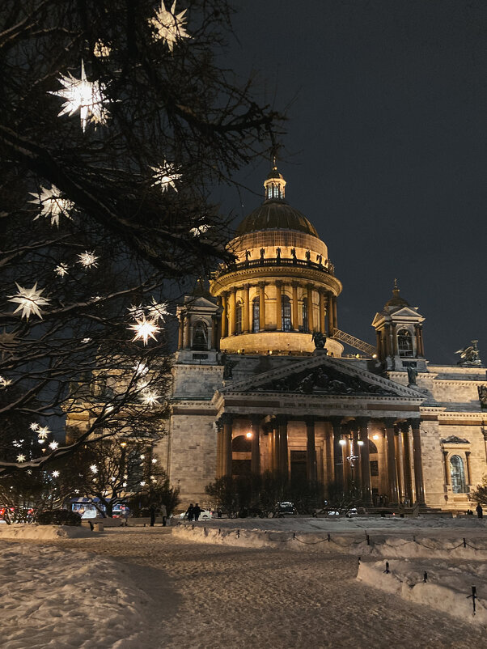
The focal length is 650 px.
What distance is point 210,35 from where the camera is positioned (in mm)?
6621

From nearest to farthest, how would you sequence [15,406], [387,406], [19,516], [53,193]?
[53,193], [15,406], [19,516], [387,406]

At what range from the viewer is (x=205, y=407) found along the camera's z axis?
58.4 metres

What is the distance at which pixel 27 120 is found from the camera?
6.91m

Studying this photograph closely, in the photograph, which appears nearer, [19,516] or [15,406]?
[15,406]

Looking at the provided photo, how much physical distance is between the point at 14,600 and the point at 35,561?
4.27m

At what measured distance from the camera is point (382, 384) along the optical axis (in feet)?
184

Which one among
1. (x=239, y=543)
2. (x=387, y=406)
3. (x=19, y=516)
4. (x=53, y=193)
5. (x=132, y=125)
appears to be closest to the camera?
(x=132, y=125)

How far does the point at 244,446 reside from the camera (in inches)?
2355

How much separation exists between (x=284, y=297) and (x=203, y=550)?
175ft

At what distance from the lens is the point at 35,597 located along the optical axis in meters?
9.81

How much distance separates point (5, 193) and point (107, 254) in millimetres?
2427

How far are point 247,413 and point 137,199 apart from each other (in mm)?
46701

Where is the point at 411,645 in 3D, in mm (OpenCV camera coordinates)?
(2224, 4249, 8547)

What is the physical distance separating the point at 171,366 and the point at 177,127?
483 inches

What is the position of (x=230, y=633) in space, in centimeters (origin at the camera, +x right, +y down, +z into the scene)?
(-18, 436, 911)

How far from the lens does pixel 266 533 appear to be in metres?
23.6

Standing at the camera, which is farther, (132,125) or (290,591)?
(290,591)

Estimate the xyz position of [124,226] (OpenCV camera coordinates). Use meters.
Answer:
(-1.40, -1.16, 7.60)

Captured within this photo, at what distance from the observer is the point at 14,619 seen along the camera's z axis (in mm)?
8703

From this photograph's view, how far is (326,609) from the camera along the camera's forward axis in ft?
35.3

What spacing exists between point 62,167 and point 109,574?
27.1ft

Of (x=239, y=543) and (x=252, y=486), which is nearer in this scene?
(x=239, y=543)
